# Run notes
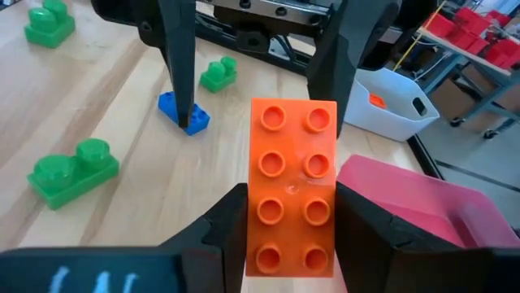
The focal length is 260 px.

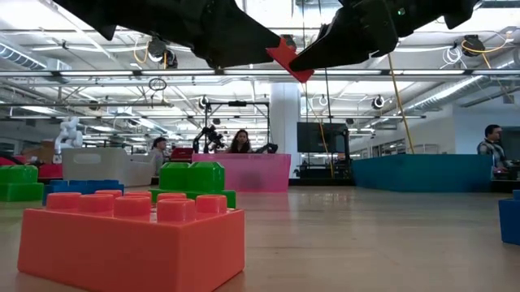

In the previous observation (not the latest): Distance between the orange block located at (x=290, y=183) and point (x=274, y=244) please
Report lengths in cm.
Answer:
2.2 centimetres
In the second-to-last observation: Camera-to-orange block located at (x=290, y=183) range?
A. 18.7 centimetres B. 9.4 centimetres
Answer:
B. 9.4 centimetres
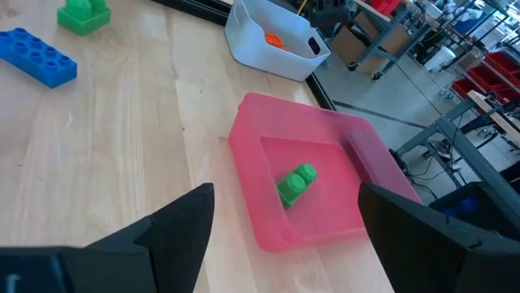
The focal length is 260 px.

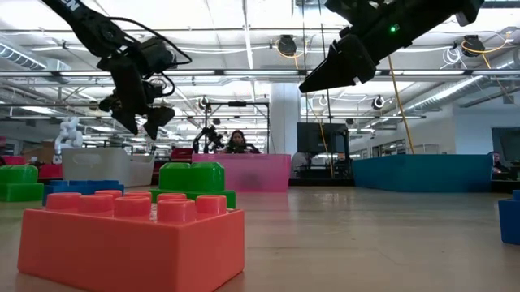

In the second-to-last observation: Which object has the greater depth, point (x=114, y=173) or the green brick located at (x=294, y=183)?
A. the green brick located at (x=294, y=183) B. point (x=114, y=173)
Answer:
A. the green brick located at (x=294, y=183)
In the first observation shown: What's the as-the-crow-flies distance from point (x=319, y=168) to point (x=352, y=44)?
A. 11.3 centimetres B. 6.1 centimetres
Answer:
B. 6.1 centimetres
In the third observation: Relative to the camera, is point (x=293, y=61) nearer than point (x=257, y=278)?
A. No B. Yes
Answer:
A. No
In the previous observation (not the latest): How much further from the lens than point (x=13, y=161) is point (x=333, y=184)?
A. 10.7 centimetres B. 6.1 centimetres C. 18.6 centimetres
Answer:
C. 18.6 centimetres
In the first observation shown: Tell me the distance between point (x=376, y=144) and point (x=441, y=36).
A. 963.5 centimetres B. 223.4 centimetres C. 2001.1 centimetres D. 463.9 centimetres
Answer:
B. 223.4 centimetres
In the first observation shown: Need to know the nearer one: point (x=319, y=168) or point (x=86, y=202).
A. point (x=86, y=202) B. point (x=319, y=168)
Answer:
B. point (x=319, y=168)
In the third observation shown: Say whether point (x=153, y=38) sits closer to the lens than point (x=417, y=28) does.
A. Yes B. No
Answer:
A. Yes
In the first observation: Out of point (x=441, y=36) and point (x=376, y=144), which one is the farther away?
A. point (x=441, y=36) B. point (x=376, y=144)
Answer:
A. point (x=441, y=36)
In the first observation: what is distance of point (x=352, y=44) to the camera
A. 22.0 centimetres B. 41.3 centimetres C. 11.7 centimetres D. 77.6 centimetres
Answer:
C. 11.7 centimetres
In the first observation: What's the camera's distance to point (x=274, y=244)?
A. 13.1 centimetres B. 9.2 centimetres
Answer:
B. 9.2 centimetres
